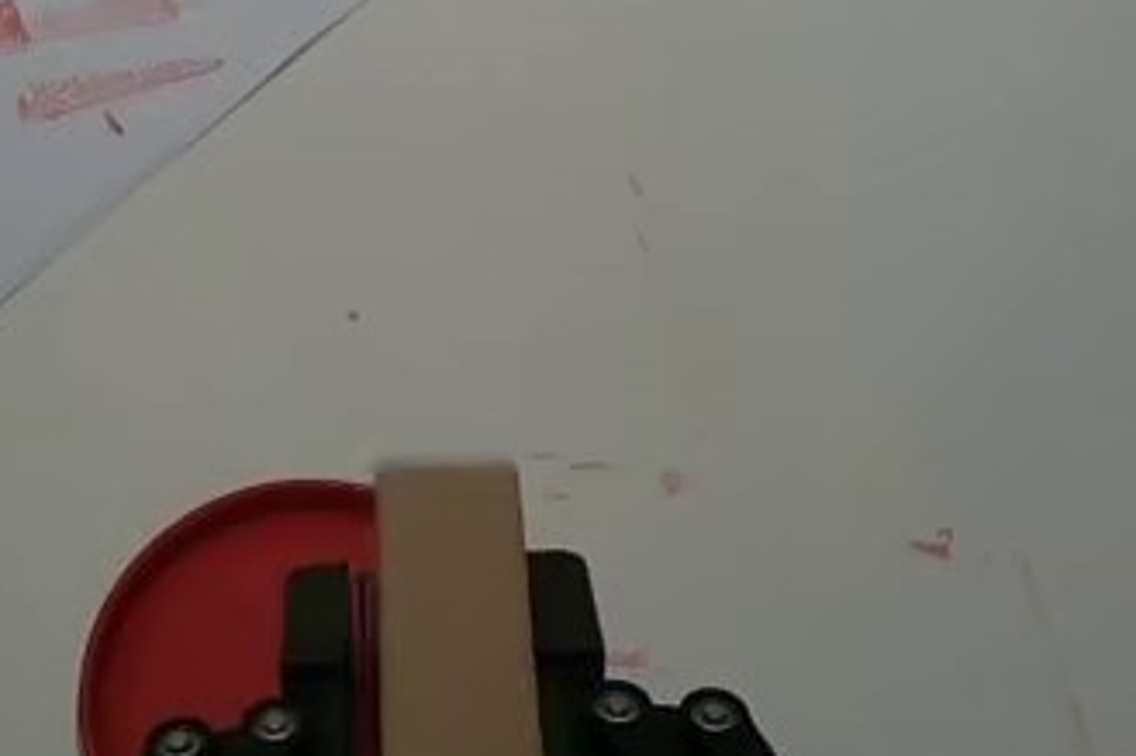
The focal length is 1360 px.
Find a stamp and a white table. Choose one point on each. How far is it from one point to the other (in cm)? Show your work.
Stamp: pixel (447, 671), depth ≈ 14.5 cm
White table: pixel (958, 219), depth ≈ 26.7 cm
Gap across the image ≈ 11.6 cm
Depth gap = 26.7 − 14.5 = 12.2 cm
Straight-line distance = √(gap across the image² + depth gap²) = √(11.6² + 12.2²) = 16.8 cm
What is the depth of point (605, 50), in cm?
29.1
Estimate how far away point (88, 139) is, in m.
0.26
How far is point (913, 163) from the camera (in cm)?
27.6
